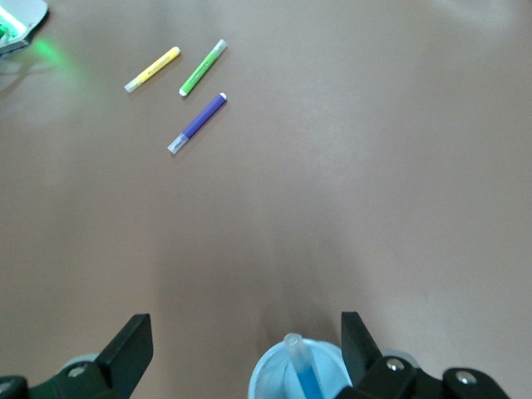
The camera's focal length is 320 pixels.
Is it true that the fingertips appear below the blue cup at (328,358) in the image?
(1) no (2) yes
1
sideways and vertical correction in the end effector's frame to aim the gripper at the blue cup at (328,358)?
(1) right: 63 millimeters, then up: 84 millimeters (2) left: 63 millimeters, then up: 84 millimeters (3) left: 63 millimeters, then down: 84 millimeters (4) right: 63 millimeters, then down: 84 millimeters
4
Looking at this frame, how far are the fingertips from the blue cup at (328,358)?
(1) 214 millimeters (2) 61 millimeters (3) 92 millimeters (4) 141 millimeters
4
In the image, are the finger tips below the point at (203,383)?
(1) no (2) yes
1
